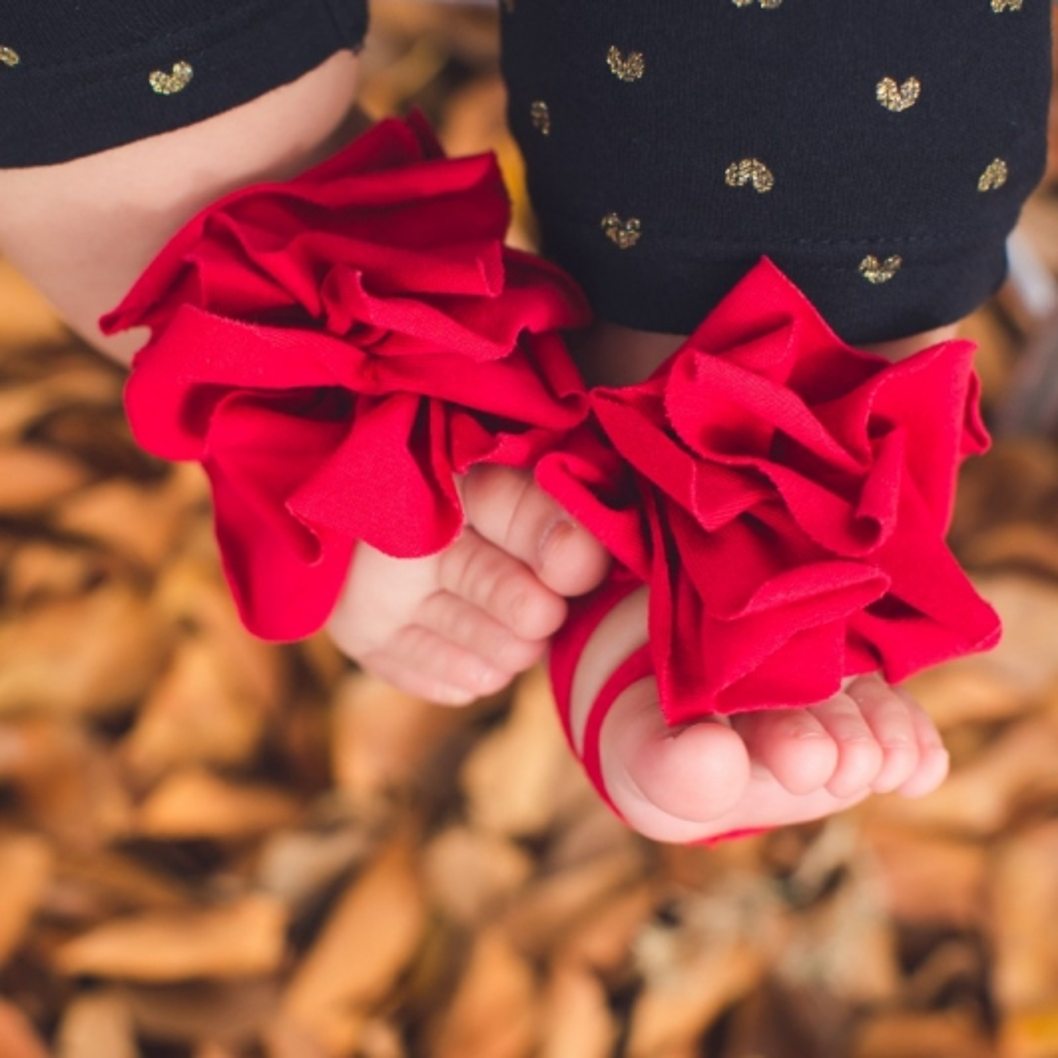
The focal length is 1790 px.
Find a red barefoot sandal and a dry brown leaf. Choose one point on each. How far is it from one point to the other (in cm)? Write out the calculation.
Red barefoot sandal: at (774, 515), depth ≈ 26.1 cm
Dry brown leaf: at (184, 943), depth ≈ 36.2 cm
Difference in the image plane ≈ 13.6 cm
Depth difference = 36.2 - 26.1 = 10.1 cm
Total distance = √(difference in the image plane² + depth difference²) = √(13.6² + 10.1²) = 16.9 cm
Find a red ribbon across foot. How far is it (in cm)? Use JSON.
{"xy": [347, 363], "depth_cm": 27.0}
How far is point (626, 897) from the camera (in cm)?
38.2
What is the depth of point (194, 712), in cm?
38.9
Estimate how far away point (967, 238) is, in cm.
26.4
